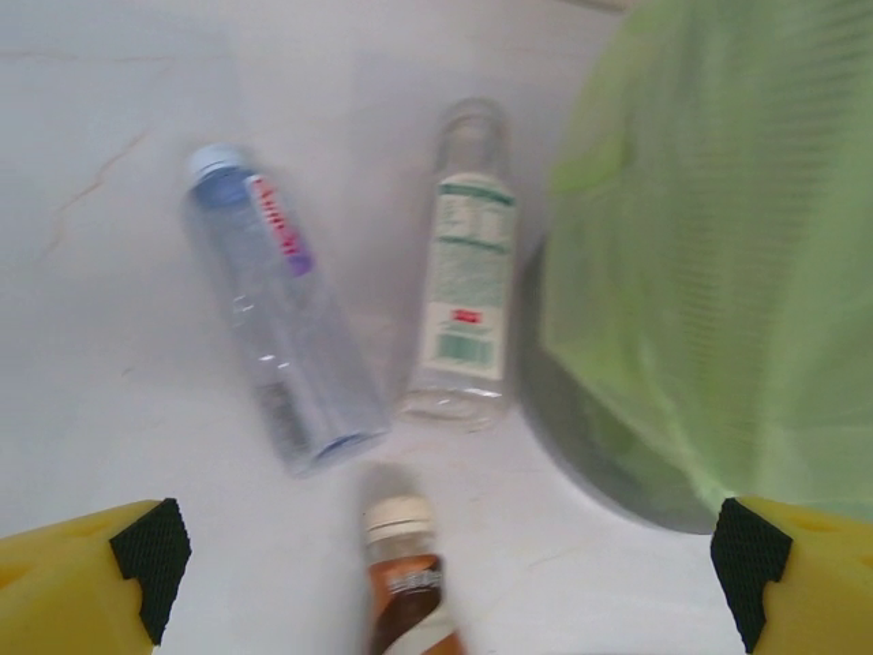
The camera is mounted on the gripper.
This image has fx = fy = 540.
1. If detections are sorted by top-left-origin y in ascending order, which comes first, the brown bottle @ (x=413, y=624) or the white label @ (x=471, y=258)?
the white label
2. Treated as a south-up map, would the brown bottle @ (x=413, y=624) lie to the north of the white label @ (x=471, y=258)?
yes
